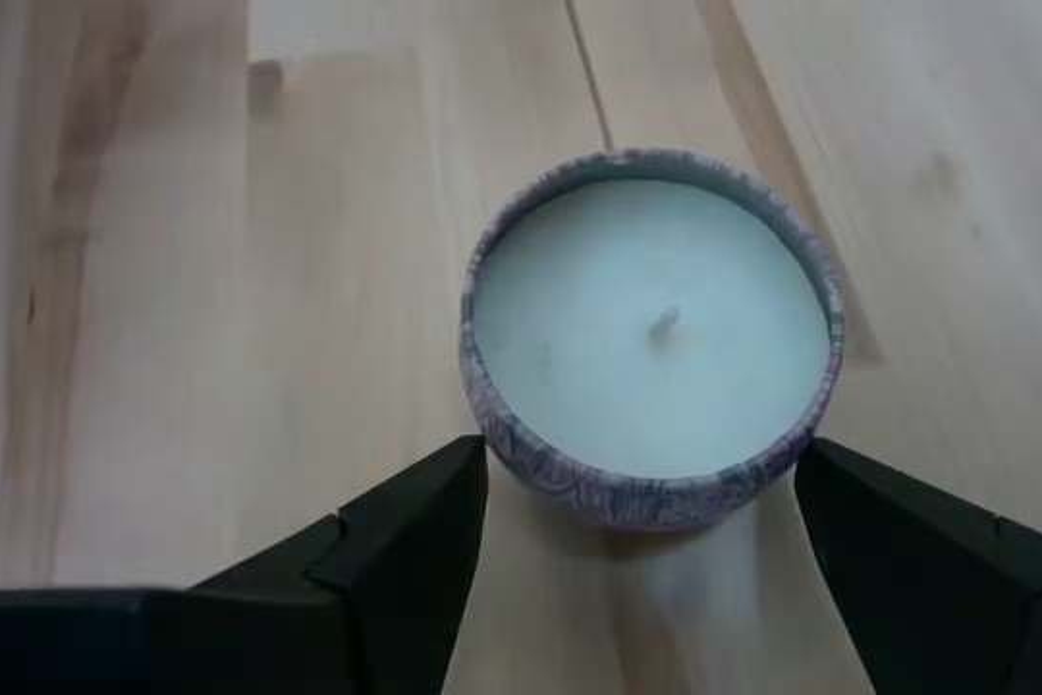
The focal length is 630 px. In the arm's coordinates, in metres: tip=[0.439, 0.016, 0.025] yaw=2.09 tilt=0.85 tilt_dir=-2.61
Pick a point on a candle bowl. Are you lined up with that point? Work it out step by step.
Candle bowl: at (670, 500)
Going straight down, the gripper lands at: (645, 462)
Gap right in the image ≈ 0.002 m
Gap up in the image ≈ -0.013 m
Image right, in the arm's axes = (cos(yaw), sin(yaw)) = (cos(2.09), sin(2.09)) = (-0.496, 0.868)
Image up, in the arm's axes = (-sin(yaw), cos(yaw)) = (-0.868, -0.496)
Move = gap right × image right + gap up × image up = 0.002 × (-0.496, 0.868) + (-0.013) × (-0.868, -0.496) = (0.010, 0.008) m
New position = tip + move = (0.439, 0.016) + (0.010, 0.008) = (0.449, 0.024) m
Length of the move = √(0.010² + 0.008²) = 0.013 m
Lined up (within 0.02 m)? 0.013 < 0.02, so yes
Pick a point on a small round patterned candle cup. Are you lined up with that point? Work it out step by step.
Small round patterned candle cup: at (653, 334)
Going straight down, the gripper lands at: (645, 462)
Gap right in the image ≈ 0.001 m
Gap up in the image ≈ 0.013 m
Image right, in the arm's axes = (cos(yaw), sin(yaw)) = (cos(2.09), sin(2.09)) = (-0.496, 0.868)
Image up, in the arm's axes = (-sin(yaw), cos(yaw)) = (-0.868, -0.496)
Move = gap right × image right + gap up × image up = 0.001 × (-0.496, 0.868) + 0.013 × (-0.868, -0.496) = (-0.012, -0.006) m
New position = tip + move = (0.439, 0.016) + (-0.012, -0.006) = (0.427, 0.010) m
Length of the move = √((-0.012)² + (-0.006)²) = 0.013 m
Lined up (within 0.02 m)? 0.013 < 0.02, so yes
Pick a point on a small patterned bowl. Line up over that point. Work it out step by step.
Small patterned bowl: at (631, 502)
Going straight down, the gripper lands at: (645, 462)
Gap right in the image ≈ -0.003 m
Gap up in the image ≈ -0.012 m
Image right, in the arm's axes = (cos(yaw), sin(yaw)) = (cos(2.09), sin(2.09)) = (-0.496, 0.868)
Image up, in the arm's axes = (-sin(yaw), cos(yaw)) = (-0.868, -0.496)
Move = gap right × image right + gap up × image up = -0.003 × (-0.496, 0.868) + (-0.012) × (-0.868, -0.496) = (0.012, 0.003) m
New position = tip + move = (0.439, 0.016) + (0.012, 0.003) = (0.451, 0.019) m
Length of the move = √(0.012² + 0.003²) = 0.012 m
Lined up before moving (within 0.02 m)? 0.012 < 0.02, so yes
